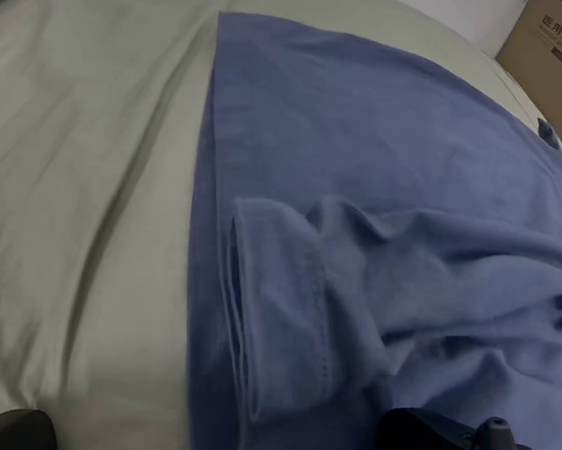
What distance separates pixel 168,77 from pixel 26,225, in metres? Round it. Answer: about 0.09 m
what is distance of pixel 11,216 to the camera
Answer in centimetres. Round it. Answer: about 7 cm
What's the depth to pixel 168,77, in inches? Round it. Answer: about 5 in
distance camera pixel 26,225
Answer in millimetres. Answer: about 75 mm
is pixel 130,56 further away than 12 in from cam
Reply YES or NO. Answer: NO
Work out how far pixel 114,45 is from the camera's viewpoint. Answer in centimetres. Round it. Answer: about 13 cm
